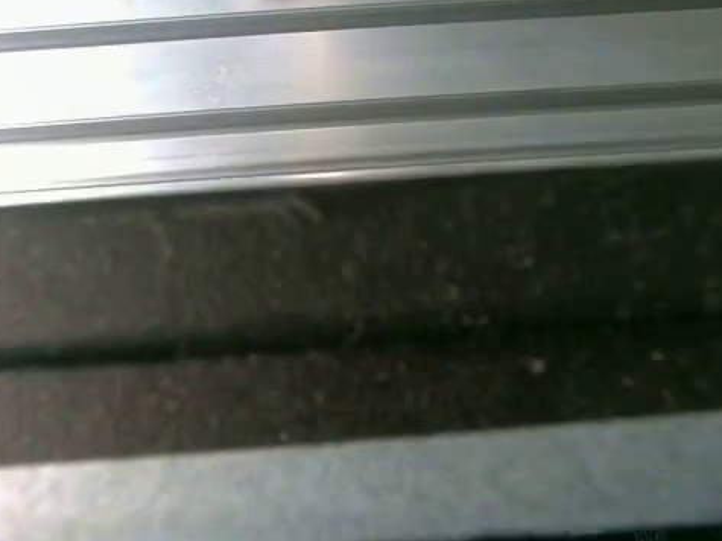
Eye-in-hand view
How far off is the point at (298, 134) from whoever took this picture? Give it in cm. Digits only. 21.0
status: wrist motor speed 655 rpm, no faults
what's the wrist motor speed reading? The wrist motor speed is 655 rpm.
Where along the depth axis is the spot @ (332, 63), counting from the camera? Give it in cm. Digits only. 21.7
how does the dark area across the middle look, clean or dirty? dirty, specked with debris
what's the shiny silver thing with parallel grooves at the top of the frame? a grooved metal surface
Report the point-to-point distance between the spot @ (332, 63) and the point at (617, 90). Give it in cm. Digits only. 10.2
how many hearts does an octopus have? three
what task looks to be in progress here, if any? unclear, no task visible
